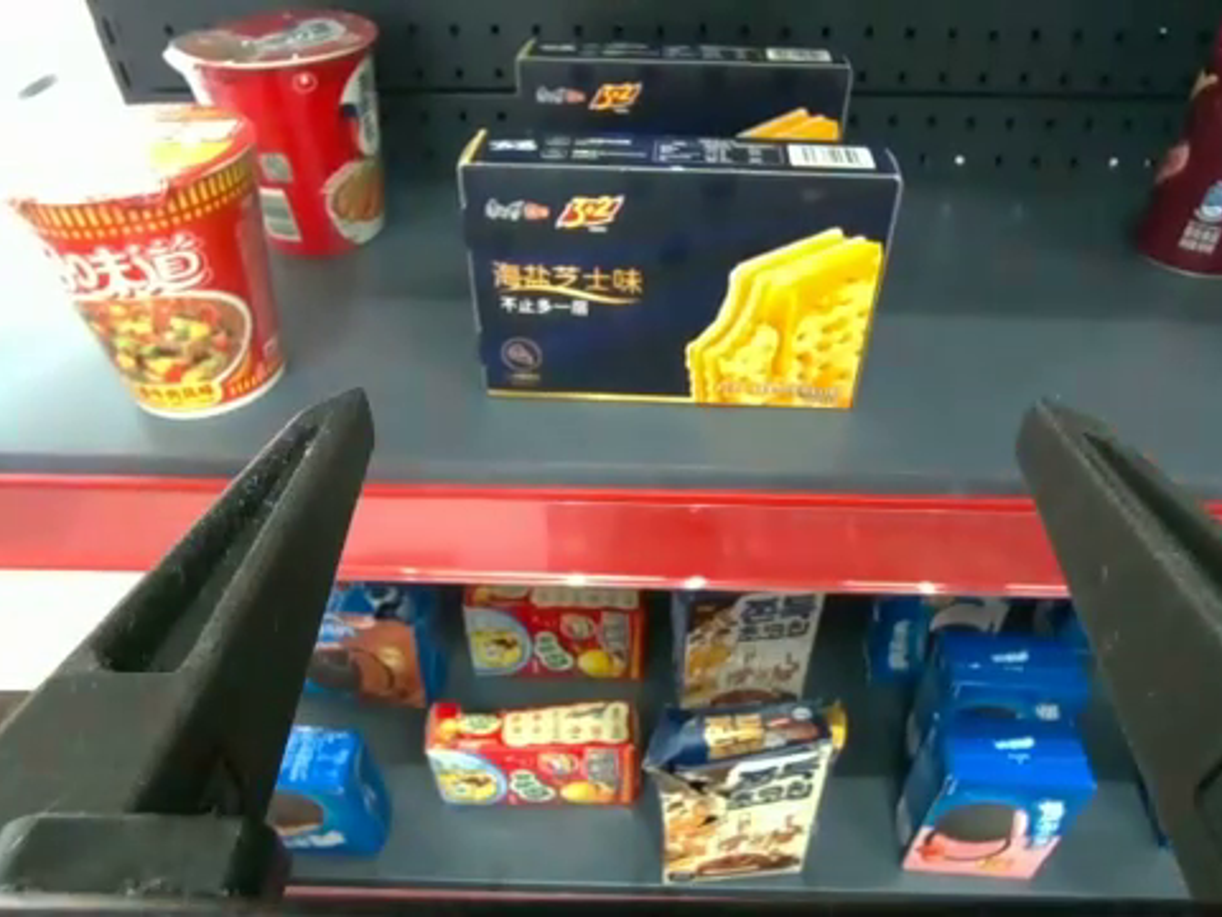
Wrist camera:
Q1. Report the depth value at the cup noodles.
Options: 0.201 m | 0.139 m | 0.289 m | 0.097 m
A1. 0.289 m

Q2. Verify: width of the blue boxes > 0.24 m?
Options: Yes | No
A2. No

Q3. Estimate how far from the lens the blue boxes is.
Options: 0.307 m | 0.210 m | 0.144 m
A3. 0.307 m

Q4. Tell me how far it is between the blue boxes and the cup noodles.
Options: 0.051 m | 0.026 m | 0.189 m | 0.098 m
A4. 0.189 m

